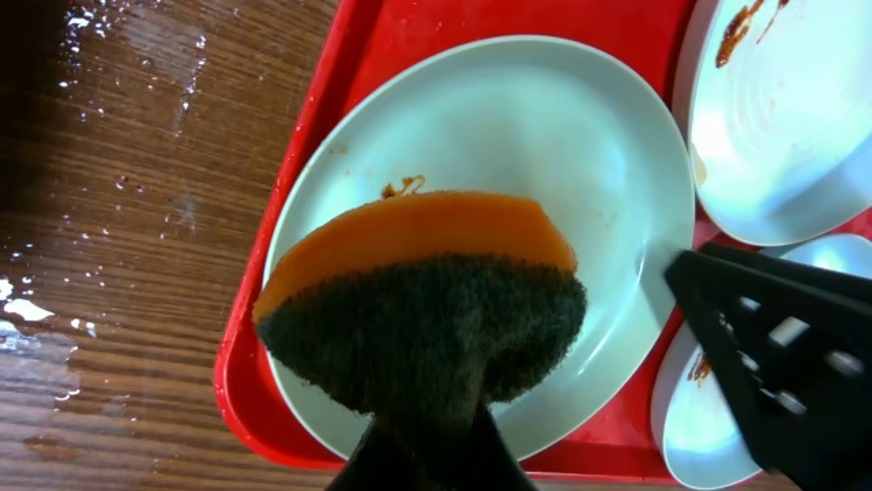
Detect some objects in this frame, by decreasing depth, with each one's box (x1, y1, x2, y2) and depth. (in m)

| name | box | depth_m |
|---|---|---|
| white plate | [651, 235, 872, 490] | 0.298 |
| white plate | [673, 0, 872, 246] | 0.220 |
| white plate | [266, 37, 695, 458] | 0.173 |
| red tray | [214, 0, 694, 483] | 0.143 |

